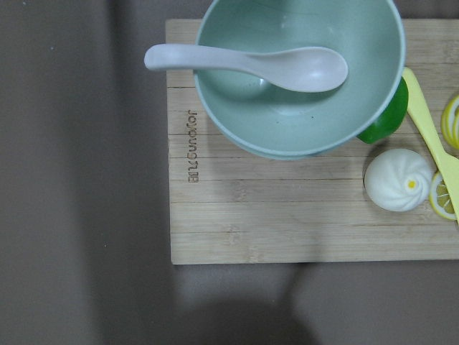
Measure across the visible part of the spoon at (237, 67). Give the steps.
Real size ≈ 15.0 cm
Opposite edges: (145, 65), (347, 70)
Size in pixels = √((347 − 145)² + (70 − 65)²) = 202 px
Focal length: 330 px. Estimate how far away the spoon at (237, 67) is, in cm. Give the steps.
Depth = focal length × real size ÷ size in pixels = 330 × 15.0 ÷ 202 = 24.5 cm
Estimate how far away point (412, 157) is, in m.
0.30
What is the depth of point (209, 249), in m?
0.33
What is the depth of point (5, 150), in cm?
33.5
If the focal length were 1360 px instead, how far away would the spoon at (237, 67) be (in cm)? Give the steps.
Depth = focal length × real size ÷ size in pixels = 1360 × 15.0 ÷ 202 = 101.0 cm
